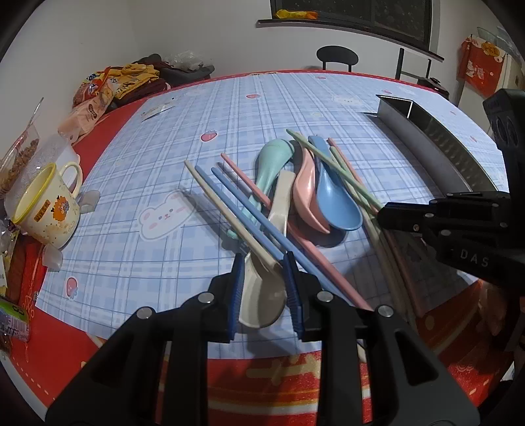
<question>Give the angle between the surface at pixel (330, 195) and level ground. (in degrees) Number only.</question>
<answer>10</answer>
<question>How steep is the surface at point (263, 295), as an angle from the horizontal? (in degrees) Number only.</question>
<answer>7</answer>
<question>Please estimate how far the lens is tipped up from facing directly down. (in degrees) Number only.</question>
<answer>37</answer>
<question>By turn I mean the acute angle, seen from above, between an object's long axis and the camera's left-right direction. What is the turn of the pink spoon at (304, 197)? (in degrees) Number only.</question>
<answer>90</answer>
